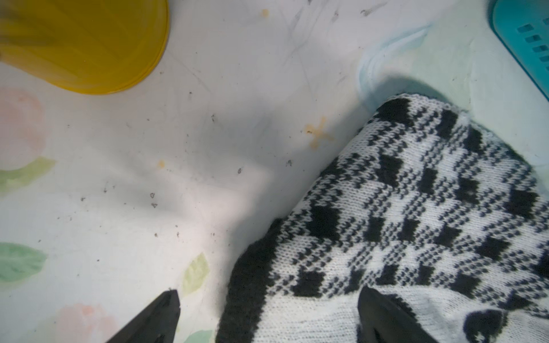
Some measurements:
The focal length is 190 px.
<question>displacement to the yellow cup, fingertip origin, gripper axes
I need it in m. Positive means right and down and forward.</question>
<answer>-0.072, -0.100, +0.031</answer>
<question>how much do we shift the wrist sideways to center the fingers on the long black-and-white knitted scarf
I need it in m. Use signs: + is right.</question>
<answer>+0.114</answer>
<question>how far ahead of the gripper tips is the long black-and-white knitted scarf along its axis
I need it in m.</question>
<answer>0.055</answer>
